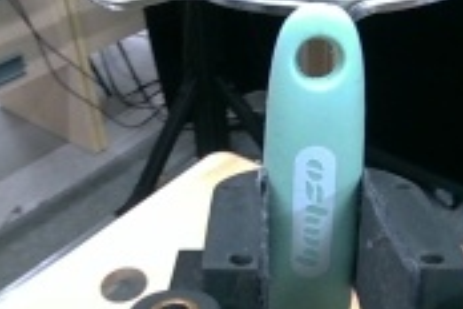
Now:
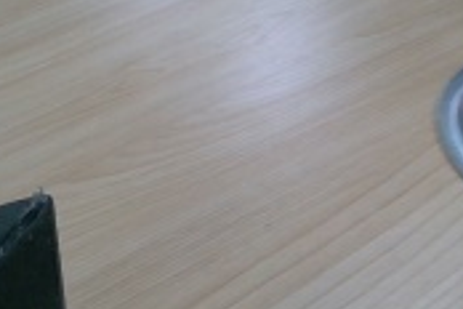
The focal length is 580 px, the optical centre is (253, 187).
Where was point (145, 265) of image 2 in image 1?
out of view
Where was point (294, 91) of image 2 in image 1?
out of view
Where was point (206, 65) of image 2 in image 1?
out of view
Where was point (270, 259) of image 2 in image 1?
out of view
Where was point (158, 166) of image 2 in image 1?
out of view
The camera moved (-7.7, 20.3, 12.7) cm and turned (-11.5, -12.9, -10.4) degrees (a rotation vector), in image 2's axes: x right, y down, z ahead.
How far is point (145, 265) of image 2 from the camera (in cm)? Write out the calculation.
In image 1: out of view, so can't triangulate
Estimated depth ≈ 25.9 cm
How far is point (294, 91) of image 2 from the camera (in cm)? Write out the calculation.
In image 1: out of view, so can't triangulate
Estimated depth ≈ 33.3 cm
